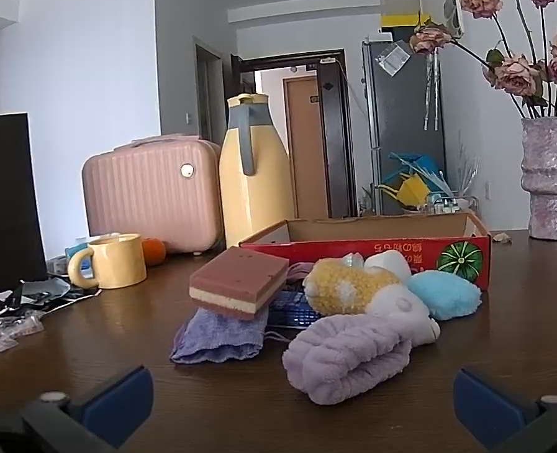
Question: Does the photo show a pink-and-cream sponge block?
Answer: Yep

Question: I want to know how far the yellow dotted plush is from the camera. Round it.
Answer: The camera sees the yellow dotted plush at a depth of 0.44 m.

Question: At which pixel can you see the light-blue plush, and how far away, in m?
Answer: <446, 296>, 0.46 m

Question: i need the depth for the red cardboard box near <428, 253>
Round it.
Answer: The red cardboard box near <428, 253> has a depth from the camera of 0.55 m.

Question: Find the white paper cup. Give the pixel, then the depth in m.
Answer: I can't spot any white paper cup.

